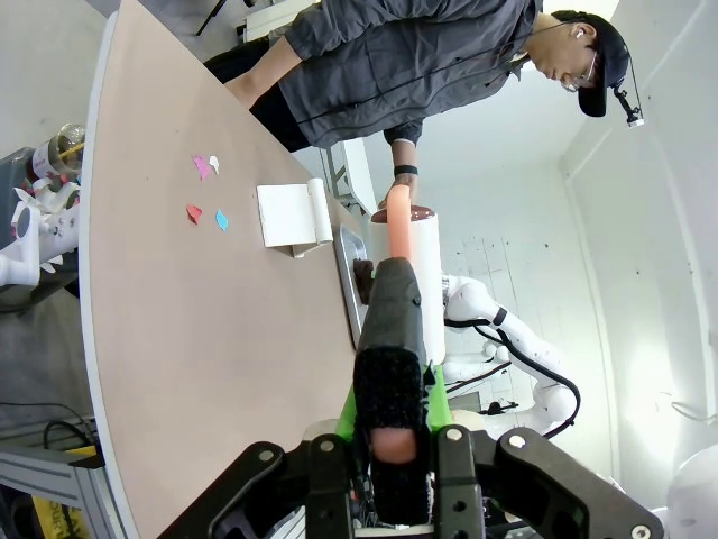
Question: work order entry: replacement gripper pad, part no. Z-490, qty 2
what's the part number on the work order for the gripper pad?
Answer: part no. Z-490

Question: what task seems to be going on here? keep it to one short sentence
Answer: someone seems to be working with a robot gripper to handle items on a table.

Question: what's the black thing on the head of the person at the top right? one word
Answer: cap

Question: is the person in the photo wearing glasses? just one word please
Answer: yes

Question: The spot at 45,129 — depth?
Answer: About 0.89 m

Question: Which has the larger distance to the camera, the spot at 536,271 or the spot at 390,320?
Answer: The spot at 536,271

